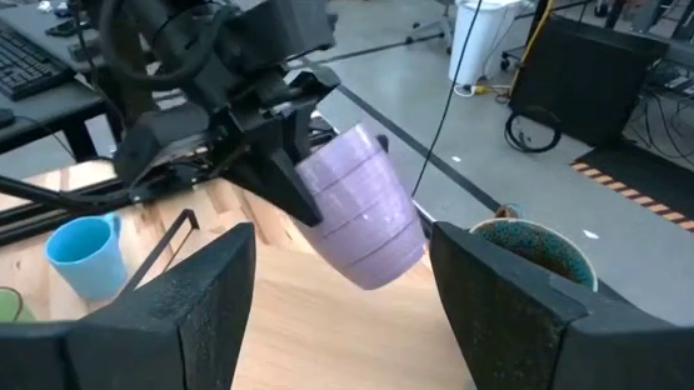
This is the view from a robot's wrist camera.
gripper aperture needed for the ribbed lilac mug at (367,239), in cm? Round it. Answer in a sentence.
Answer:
The width across the ribbed lilac mug at (367,239) works out to 8 centimeters.
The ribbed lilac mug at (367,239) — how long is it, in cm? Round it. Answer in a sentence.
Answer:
The object referred to as the ribbed lilac mug at (367,239) is roughly 11 centimeters long.
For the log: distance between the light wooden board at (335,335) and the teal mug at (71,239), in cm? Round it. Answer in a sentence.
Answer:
Going straight from the light wooden board at (335,335) to the teal mug at (71,239) covers 42 centimeters.
